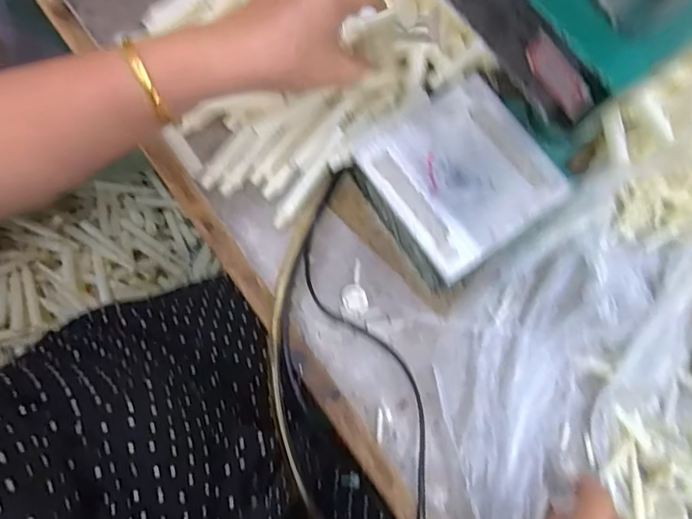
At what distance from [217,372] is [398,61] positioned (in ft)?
1.02

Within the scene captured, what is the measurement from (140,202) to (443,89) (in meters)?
0.61

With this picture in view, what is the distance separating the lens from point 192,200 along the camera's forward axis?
0.41 m

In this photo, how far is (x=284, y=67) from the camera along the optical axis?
1.047 ft

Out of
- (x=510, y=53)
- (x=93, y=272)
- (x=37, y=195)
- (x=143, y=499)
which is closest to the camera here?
(x=510, y=53)

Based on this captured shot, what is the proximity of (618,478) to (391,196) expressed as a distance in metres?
0.26

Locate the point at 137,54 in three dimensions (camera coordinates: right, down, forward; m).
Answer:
(-0.121, -0.118, 0.300)

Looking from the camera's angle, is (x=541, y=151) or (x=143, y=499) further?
(x=541, y=151)

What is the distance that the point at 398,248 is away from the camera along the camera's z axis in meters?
0.42

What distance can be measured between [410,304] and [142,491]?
0.736ft

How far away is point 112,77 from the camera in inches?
11.69

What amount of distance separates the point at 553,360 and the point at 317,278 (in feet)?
0.62

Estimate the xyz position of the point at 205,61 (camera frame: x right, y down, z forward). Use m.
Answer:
(-0.084, -0.117, 0.307)

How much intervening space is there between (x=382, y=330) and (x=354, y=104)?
18.6 centimetres

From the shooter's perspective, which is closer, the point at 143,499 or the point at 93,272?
the point at 143,499

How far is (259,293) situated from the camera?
0.39 metres

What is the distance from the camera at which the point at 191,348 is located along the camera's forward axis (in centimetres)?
45.8

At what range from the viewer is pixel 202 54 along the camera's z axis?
305 millimetres

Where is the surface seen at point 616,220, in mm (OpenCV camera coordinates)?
(211, -30, 403)

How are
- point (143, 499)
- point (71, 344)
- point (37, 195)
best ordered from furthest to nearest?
point (71, 344)
point (37, 195)
point (143, 499)

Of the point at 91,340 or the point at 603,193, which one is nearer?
the point at 603,193

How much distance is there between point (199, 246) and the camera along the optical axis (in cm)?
90.6

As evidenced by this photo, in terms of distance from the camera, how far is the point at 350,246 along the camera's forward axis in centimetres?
41.4
